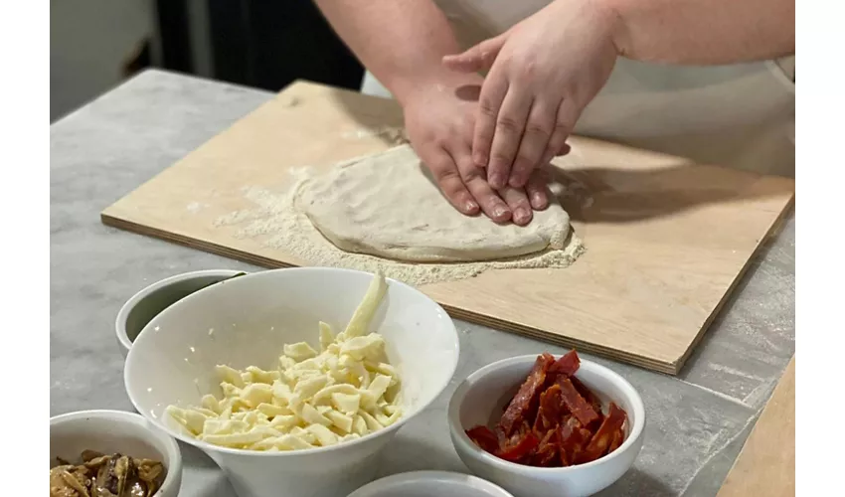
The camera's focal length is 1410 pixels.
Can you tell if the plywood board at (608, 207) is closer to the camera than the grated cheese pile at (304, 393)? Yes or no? no
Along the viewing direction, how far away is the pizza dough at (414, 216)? 122 centimeters
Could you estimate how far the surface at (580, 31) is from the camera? 121 centimeters
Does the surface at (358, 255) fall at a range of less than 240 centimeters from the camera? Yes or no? yes
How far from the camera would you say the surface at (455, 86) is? 132 centimeters
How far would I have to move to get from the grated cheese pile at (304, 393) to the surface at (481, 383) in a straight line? 12 centimeters
